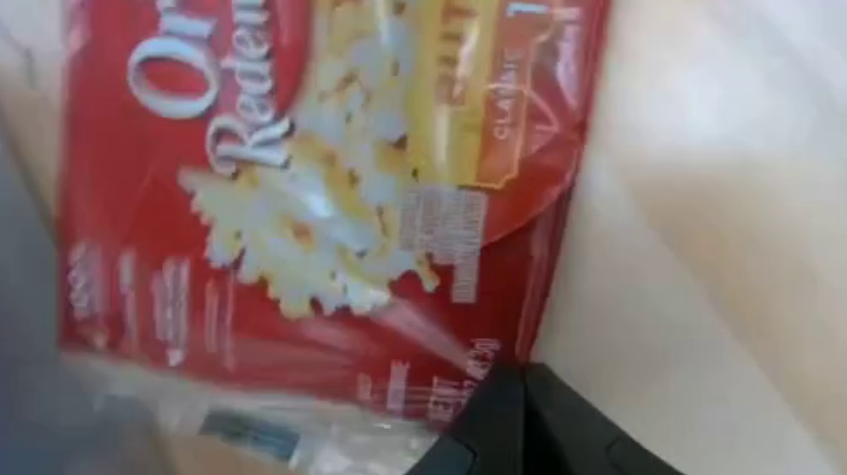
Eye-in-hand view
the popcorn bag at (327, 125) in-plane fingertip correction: 1 inch left, then 2 inches up
